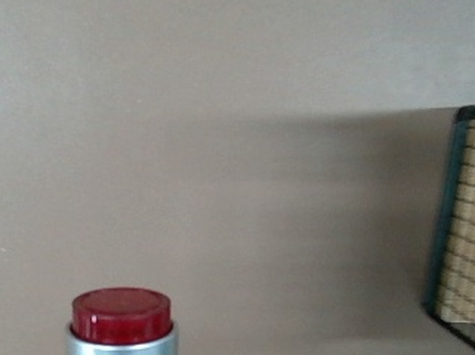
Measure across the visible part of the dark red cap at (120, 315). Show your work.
True size: about 2.2 cm
Opposite edges: (72, 320), (169, 312)
Apparent size = sqrt((169 - 72)^2 + (320 - 312)^2) = 97 px
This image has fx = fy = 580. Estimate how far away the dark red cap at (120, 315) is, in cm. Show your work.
Distance from the camera = focal length * true size / apparent size = 580 * 2.2 / 97 = 13.2 cm
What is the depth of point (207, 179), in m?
0.419
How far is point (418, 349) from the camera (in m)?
0.457
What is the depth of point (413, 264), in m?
0.439
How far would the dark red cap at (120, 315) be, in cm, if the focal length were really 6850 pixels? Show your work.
Distance from the camera = focal length * true size / apparent size = 6850 * 2.2 / 97 = 155.4 cm
